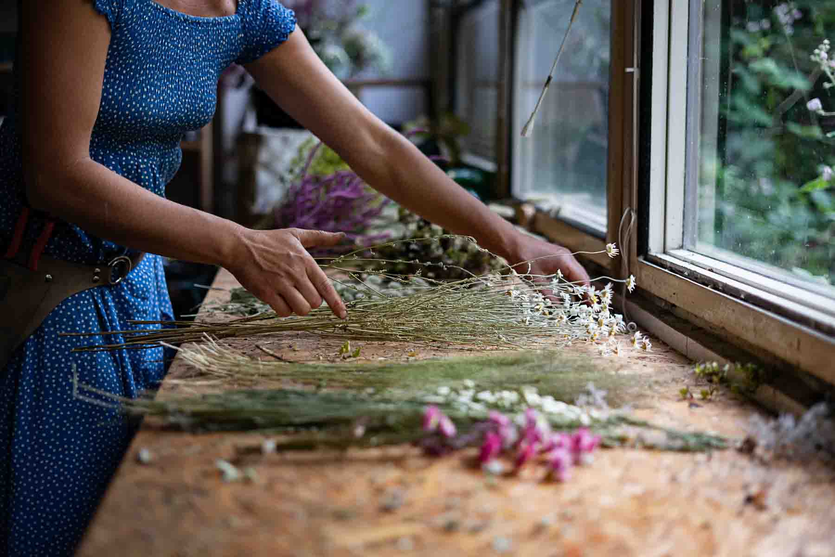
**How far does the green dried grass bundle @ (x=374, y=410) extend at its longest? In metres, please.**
0.71 metres

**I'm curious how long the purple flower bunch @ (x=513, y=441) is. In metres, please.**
0.18 metres

